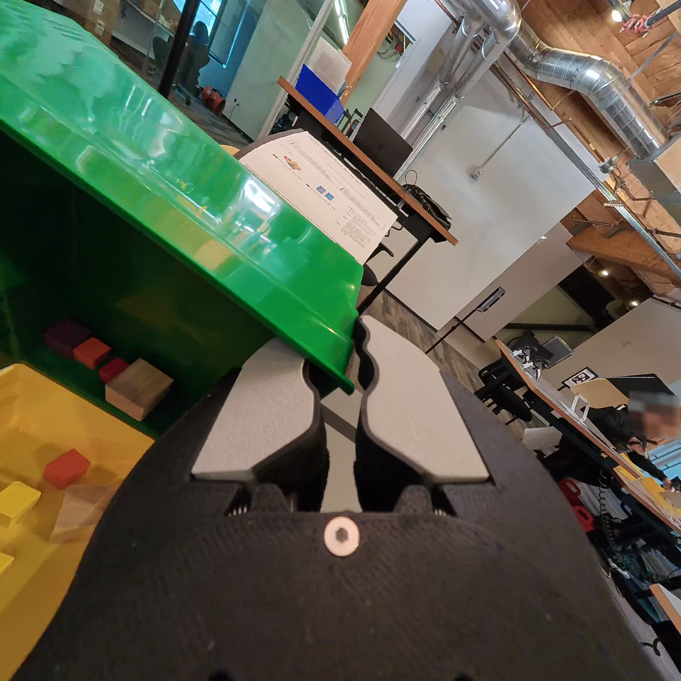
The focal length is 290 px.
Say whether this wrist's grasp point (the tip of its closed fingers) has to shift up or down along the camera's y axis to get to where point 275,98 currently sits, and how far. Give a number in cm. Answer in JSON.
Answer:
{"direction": "up", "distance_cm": 412.3}

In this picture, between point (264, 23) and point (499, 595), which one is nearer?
point (499, 595)

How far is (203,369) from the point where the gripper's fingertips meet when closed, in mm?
159

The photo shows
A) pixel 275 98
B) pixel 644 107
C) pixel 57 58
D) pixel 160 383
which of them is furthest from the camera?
pixel 275 98

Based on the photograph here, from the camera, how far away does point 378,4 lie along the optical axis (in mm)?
1984

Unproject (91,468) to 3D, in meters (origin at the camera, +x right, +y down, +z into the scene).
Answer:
(-0.293, 0.150, 0.336)

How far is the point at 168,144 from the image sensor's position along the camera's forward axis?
0.115 meters

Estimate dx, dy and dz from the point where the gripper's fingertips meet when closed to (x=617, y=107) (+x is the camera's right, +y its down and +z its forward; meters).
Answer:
(2.232, -1.868, 2.161)

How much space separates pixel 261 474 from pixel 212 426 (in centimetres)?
2.0

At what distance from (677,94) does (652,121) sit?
0.849m

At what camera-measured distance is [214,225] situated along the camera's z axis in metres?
0.101

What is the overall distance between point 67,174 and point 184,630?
106 mm

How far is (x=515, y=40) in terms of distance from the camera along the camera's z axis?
2541mm

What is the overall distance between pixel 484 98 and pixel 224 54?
431.3 centimetres

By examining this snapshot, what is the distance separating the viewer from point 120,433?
0.330 metres

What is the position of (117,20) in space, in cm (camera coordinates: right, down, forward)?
(-334.5, -481.7, 429.4)

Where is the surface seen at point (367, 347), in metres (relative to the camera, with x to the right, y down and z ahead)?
(0.010, 0.002, 0.104)

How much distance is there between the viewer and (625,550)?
303.7 centimetres

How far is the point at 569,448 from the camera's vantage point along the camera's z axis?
8.502 feet

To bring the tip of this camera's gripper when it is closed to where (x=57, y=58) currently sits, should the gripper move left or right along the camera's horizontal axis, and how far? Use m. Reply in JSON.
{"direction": "left", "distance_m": 0.103}

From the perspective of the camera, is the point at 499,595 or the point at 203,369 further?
the point at 203,369

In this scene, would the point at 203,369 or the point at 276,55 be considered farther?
the point at 276,55

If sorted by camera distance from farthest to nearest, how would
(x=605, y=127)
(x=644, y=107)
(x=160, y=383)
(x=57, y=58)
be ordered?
(x=605, y=127), (x=644, y=107), (x=160, y=383), (x=57, y=58)

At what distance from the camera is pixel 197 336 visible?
0.228 meters

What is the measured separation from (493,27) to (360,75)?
107.2 centimetres

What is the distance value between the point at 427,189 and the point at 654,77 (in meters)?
2.278

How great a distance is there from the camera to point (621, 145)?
3.169 meters
